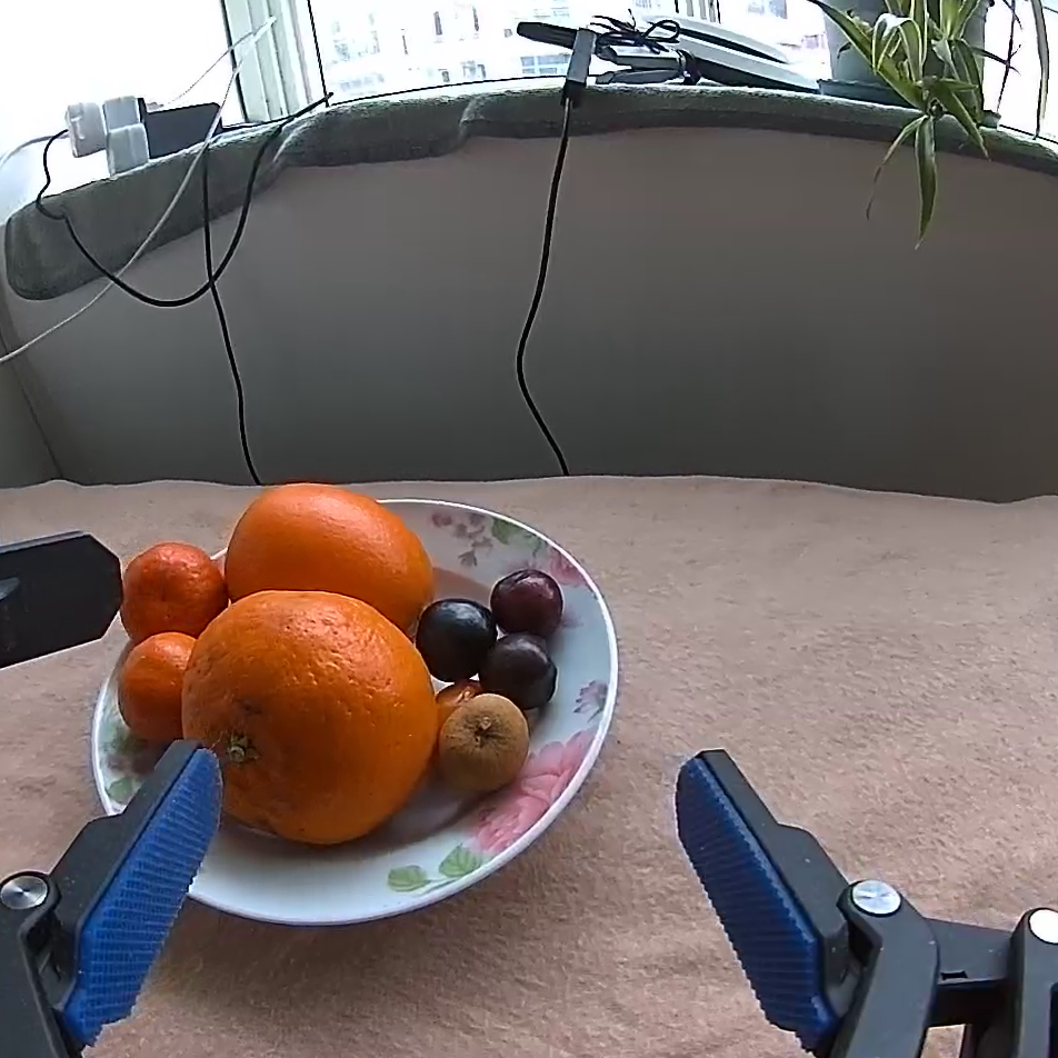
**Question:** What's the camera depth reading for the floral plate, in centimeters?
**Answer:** It's 17.7 centimetres away.

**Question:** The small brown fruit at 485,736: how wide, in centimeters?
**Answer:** Roughly 2.5 centimetres.

